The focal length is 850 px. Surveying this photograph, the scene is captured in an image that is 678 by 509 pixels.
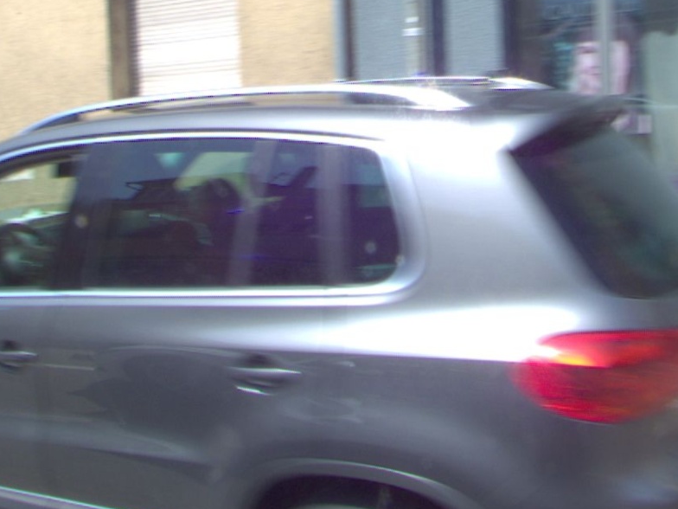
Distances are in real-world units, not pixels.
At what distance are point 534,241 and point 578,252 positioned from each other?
0.13 m

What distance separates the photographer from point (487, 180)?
6.78ft

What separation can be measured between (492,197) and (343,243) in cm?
39

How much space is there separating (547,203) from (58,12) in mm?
5096

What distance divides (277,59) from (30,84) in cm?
216

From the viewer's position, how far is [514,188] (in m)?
2.05

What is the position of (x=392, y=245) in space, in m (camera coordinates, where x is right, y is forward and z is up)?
(0.14, 2.16, 0.02)

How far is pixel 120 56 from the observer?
19.8ft

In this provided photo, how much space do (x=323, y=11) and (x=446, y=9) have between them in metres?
0.83

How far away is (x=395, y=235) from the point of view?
6.95ft

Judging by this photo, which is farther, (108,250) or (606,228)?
(108,250)

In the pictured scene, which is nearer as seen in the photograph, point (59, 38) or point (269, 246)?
point (269, 246)

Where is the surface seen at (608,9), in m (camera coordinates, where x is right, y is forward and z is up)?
(1.51, 4.63, 1.32)

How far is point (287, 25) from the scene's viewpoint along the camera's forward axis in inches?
209

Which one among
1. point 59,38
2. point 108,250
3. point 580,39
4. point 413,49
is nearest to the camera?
point 108,250

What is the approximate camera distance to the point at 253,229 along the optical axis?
2.29m

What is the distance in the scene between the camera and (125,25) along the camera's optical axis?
6064mm

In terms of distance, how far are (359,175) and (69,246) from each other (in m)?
0.96

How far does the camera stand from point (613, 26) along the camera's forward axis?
4.66m

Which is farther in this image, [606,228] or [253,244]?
[253,244]

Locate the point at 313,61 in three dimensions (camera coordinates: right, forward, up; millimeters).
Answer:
(-158, 5238, 1165)

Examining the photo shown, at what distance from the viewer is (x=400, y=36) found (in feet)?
16.3

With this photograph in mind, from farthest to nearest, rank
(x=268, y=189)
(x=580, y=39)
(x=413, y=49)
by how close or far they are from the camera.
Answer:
(x=580, y=39), (x=413, y=49), (x=268, y=189)
